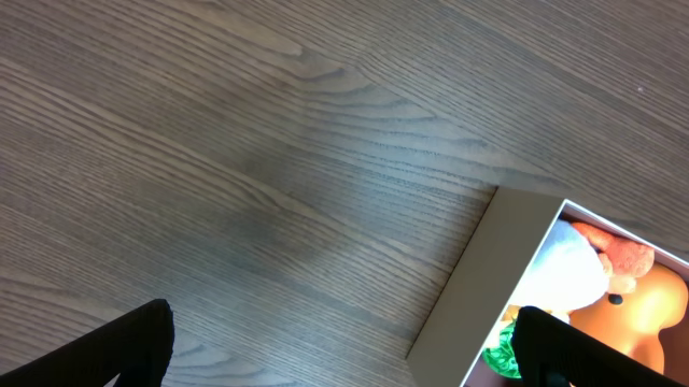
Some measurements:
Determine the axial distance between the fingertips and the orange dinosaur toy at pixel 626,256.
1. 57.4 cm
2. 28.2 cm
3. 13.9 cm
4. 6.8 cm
3.
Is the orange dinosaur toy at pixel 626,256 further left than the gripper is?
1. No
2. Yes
1.
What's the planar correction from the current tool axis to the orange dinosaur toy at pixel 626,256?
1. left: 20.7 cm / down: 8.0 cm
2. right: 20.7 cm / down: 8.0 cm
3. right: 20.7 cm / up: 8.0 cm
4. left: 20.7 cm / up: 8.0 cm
2.
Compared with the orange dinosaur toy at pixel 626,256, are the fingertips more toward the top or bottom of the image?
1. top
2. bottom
2.
